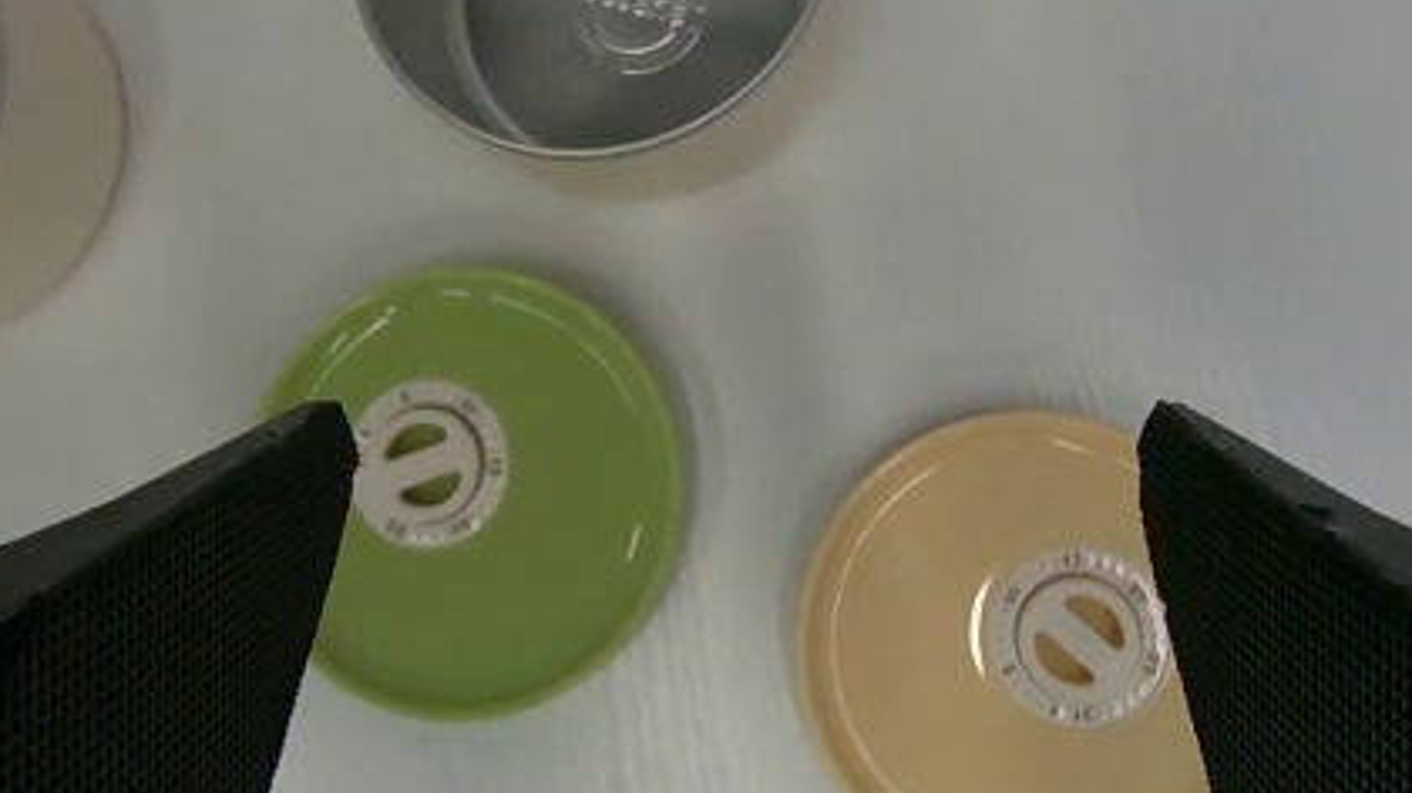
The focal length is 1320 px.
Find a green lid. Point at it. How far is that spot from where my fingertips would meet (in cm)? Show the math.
Where the fingertips would meet: at (733, 425), depth ~ 14.9 cm
Green lid: at (516, 522), depth ~ 33.7 cm
Forward = object depth - fingertip depth = 33.7 - 14.9 = 18.8 cm
Right of the fingertips ~ -6.0 cm
Down from the fingertips ~ 5.0 cm
Total distance = sqrt(forward**2 + right**2 + down**2) = sqrt(18.8**2 + (-6.0)**2 + 5.0**2) = 20.4 cm
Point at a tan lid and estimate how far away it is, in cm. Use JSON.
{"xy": [993, 697], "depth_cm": 32.2}
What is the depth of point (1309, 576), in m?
0.10
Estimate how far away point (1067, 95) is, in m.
0.35
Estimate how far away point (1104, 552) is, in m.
0.32
